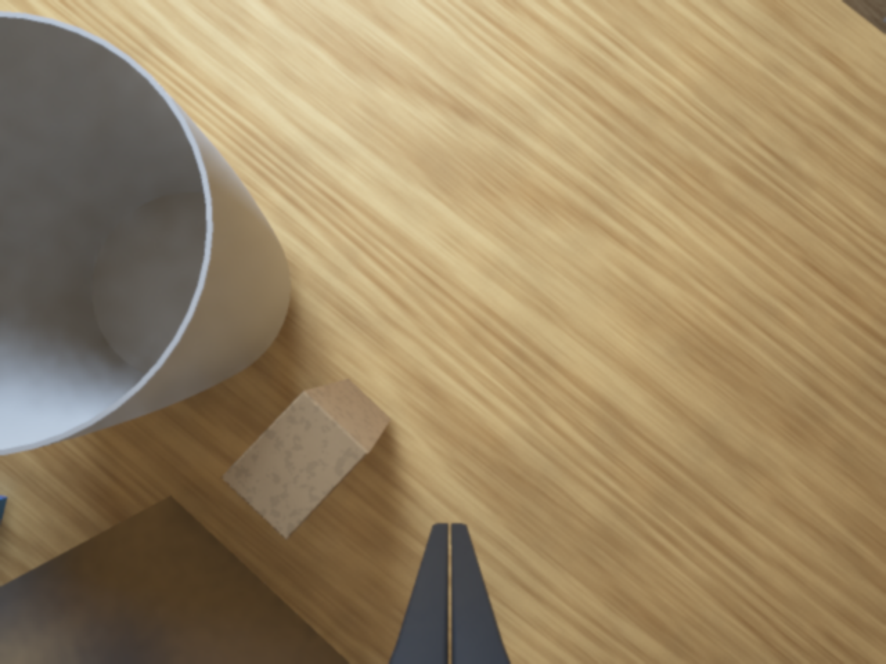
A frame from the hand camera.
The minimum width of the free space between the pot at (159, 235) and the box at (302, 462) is 0.034 m.
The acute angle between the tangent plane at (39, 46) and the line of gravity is 2°.
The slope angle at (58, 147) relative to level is 83°.
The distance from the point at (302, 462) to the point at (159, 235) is 0.183 m.
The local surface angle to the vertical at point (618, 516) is 90°.
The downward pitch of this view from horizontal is 87°.
